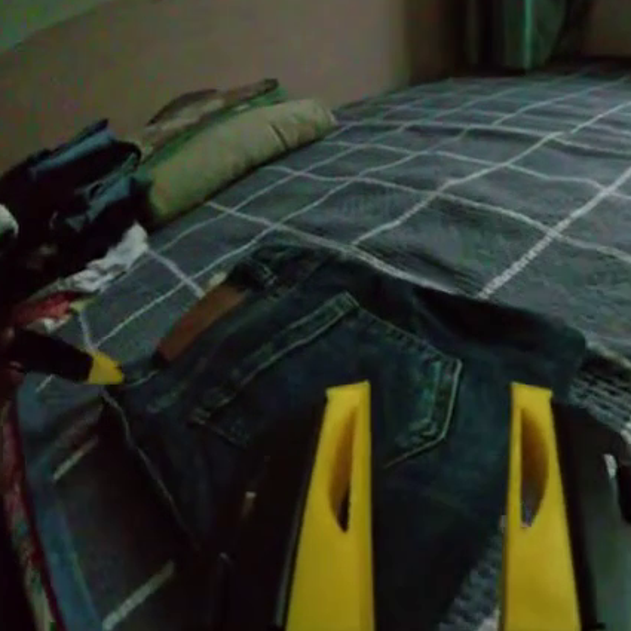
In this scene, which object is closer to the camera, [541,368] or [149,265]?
[541,368]

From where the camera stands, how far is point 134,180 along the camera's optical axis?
104.8 centimetres

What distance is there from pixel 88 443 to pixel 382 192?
698 mm

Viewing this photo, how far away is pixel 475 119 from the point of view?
1.163 metres

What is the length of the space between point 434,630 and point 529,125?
1.217 m

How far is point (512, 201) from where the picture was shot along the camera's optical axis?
2.283 feet

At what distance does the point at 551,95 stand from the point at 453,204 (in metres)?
0.975

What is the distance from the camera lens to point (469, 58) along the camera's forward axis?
6.225 ft

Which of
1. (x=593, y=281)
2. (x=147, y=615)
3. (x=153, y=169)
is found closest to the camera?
(x=147, y=615)

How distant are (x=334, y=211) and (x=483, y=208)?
30.1 centimetres

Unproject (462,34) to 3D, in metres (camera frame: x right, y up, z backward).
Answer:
(0.638, 1.522, -1.919)

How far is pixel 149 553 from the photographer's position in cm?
38.7

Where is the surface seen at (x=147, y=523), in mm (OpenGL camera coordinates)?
(-196, -209, -417)

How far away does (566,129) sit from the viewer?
95.2 cm

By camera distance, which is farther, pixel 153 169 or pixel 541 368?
pixel 153 169

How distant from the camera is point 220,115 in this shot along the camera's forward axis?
130.7cm

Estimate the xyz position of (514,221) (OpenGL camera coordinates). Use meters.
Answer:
(0.319, 0.167, -0.642)

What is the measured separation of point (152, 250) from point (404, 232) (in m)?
0.671

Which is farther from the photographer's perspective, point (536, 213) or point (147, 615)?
point (536, 213)

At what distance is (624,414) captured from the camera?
1.020 ft

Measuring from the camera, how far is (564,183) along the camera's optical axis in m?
0.705

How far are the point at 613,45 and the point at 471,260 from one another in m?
2.071

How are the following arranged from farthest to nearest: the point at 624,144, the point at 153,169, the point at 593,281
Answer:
the point at 153,169
the point at 624,144
the point at 593,281
